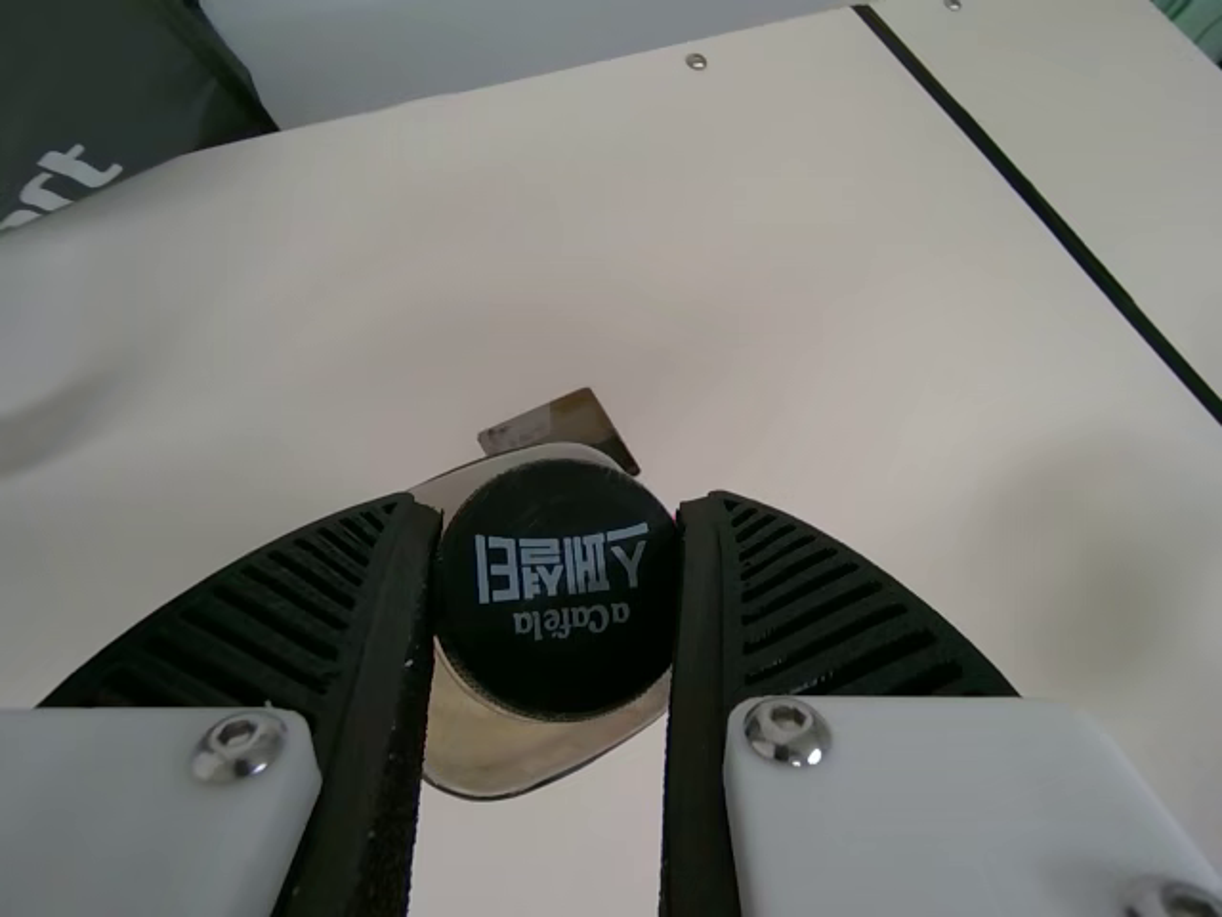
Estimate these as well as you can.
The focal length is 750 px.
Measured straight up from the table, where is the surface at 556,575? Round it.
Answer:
Its height is 0.21 m.
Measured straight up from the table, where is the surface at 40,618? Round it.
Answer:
It's 0.00 m up.
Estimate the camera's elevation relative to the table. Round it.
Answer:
The camera is at 0.32 m.
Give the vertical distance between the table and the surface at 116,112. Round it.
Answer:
It's 0.05 m up.
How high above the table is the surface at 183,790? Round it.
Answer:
Its height is 0.24 m.
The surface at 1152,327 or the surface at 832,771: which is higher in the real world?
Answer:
The surface at 832,771 is higher.
